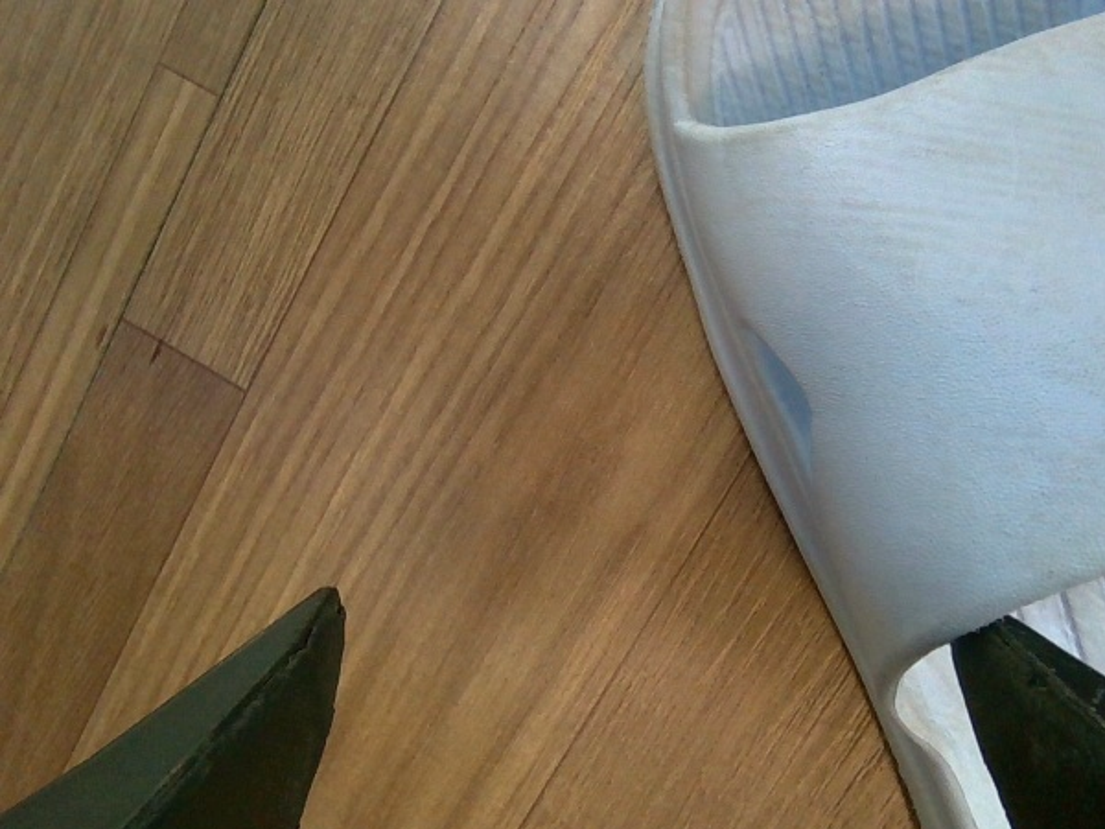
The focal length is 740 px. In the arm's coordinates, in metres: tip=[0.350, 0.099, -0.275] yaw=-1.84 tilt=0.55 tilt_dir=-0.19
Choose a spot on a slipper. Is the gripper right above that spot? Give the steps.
Slipper: at (923, 192)
Going straight down, the gripper lands at: (638, 562)
Error right in the picture ≈ 0.037 m
Error up in the picture ≈ 0.058 m
Picture right, in the arm's axes = (cos(yaw), sin(yaw)) = (cos(-1.84), sin(-1.84)) = (-0.266, -0.964)
Picture up, in the arm's axes = (-sin(yaw), cos(yaw)) = (0.964, -0.266)
Move = error right × picture right + error up × picture up = 0.037 × (-0.266, -0.964) + 0.058 × (0.964, -0.266) = (0.046, -0.051) m
Target = tip + move = (0.350, 0.099) + (0.046, -0.051) = (0.396, 0.048) m
Length of the move = √(0.046² + (-0.051)²) = 0.069 m
Lined up (within 0.02 m)? 0.069 ≥ 0.02, so no
